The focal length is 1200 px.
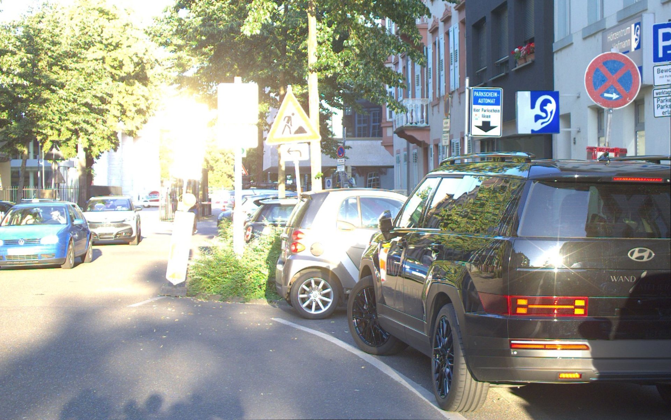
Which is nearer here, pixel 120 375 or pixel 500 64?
pixel 120 375

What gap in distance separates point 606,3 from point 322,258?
10446mm

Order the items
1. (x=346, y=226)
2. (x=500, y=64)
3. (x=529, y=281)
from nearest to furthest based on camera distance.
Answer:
1. (x=529, y=281)
2. (x=346, y=226)
3. (x=500, y=64)

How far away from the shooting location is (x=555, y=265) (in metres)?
7.26

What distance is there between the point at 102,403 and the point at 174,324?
501 cm

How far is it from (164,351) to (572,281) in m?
5.03

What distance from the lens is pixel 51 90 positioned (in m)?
43.3

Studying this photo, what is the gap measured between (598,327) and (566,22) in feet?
59.4

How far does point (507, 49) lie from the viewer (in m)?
29.7

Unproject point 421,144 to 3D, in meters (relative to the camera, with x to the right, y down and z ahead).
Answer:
(3.36, -2.31, 45.59)

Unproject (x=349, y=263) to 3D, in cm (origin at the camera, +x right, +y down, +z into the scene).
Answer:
(19, 68, 1413)

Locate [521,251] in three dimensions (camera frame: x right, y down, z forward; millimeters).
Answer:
(1124, 270, 7139)

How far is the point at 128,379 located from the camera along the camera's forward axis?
9.60 meters

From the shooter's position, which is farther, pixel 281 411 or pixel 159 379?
pixel 159 379

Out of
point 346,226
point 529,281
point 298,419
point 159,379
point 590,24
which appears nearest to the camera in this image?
point 529,281

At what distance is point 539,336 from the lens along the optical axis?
7150 mm

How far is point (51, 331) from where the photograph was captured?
505 inches

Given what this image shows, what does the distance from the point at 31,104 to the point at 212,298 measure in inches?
1129

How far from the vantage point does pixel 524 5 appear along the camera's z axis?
2724 centimetres

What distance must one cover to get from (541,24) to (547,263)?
66.2 feet

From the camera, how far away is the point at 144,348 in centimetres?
1127

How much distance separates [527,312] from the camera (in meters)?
7.19

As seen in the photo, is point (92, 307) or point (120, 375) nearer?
point (120, 375)
